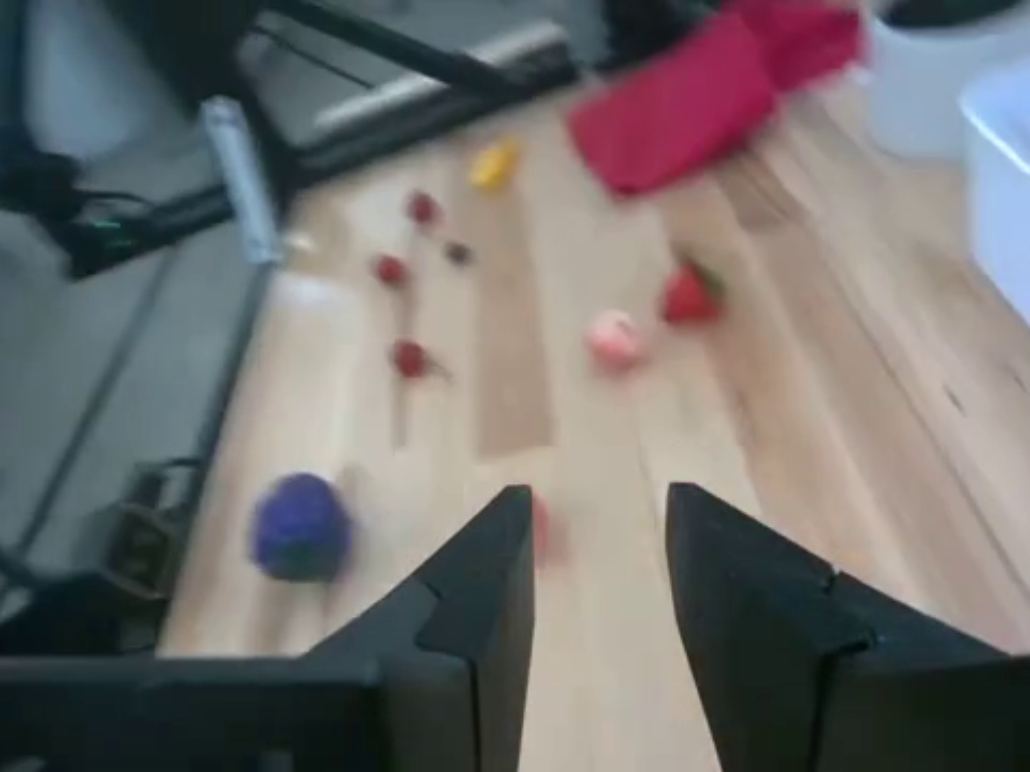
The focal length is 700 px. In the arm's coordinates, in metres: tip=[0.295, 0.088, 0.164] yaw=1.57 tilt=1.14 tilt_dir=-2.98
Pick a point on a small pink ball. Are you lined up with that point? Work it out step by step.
Small pink ball: pixel (614, 342)
Where the gripper would land if lowered vertically: below the picture
Gap right in the picture ~ -0.023 m
Gap up in the picture ~ 0.213 m
Picture right, in the arm's axes = (cos(yaw), sin(yaw)) = (cos(1.57), sin(1.57)) = (0.001, 1.000)
Picture up, in the arm's axes = (-sin(yaw), cos(yaw)) = (-1.000, 0.001)
Move = gap right * picture right + gap up * picture up = -0.023 * (0.001, 1.000) + 0.213 * (-1.000, 0.001) = (-0.213, -0.023) m
New position = tip + move = (0.295, 0.088) + (-0.213, -0.023) = (0.082, 0.065) m
Distance to move = sqrt((-0.213)**2 + (-0.023)**2) = 0.214 m
Lined up (within 0.02 m)? 0.214 >= 0.02, so no
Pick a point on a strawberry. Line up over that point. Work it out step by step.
Strawberry: pixel (692, 299)
Where the gripper would land if lowered vertically: below the picture
Gap right in the picture ~ 0.021 m
Gap up in the picture ~ 0.235 m
Picture right, in the arm's axes = (cos(yaw), sin(yaw)) = (cos(1.57), sin(1.57)) = (0.001, 1.000)
Picture up, in the arm's axes = (-sin(yaw), cos(yaw)) = (-1.000, 0.001)
Move = gap right * picture right + gap up * picture up = 0.021 * (0.001, 1.000) + 0.235 * (-1.000, 0.001) = (-0.235, 0.021) m
New position = tip + move = (0.295, 0.088) + (-0.235, 0.021) = (0.060, 0.109) m
Distance to move = sqrt((-0.235)**2 + 0.021**2) = 0.236 m
Already lined up (within 0.02 m)? 0.236 >= 0.02, so no
